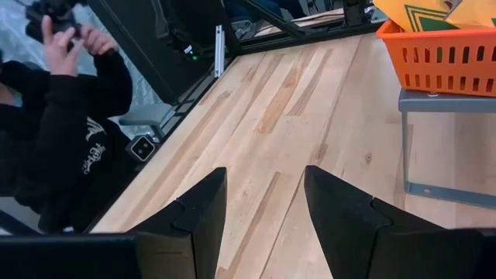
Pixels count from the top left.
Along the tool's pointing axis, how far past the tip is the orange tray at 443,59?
~8.3cm
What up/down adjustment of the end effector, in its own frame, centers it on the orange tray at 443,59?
4.6cm up
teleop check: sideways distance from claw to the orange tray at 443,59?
12.3cm to the right
